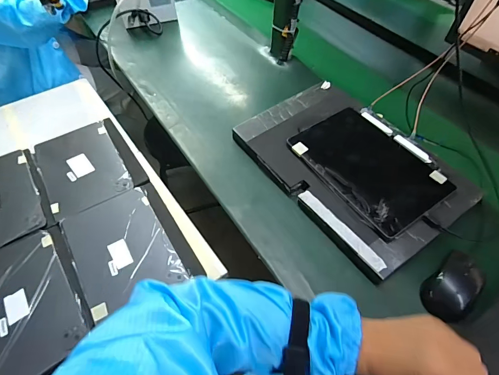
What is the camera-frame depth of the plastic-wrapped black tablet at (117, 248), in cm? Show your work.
Opposite edges: (74, 215), (120, 307)
Physical span parallel to the image plane ≈ 20.1 cm
Span in pixels = √((120 − 74)² + (307 − 215)²) = 103 px
Focal length ≈ 320 px
Depth = focal length × physical span / span in pixels = 320 × 20.1 / 103 = 62.4 cm
